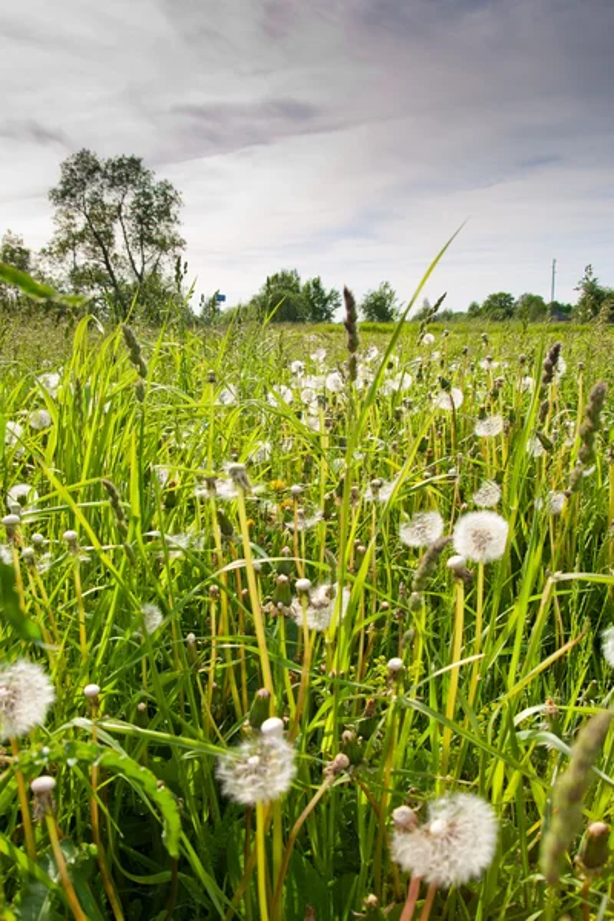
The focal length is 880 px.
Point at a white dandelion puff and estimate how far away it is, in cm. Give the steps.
Location: (448, 841)
Endpoints: (399, 864), (496, 817)
Size in the image = sqrt((496 - 399)^2 + (864 - 817)^2) = 108 px
Physical size: about 4.8 cm
Distance from the camera = focal length * physical size / size in the image = 880 * 4.8 / 108 = 39.1 cm
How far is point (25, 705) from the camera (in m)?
0.43
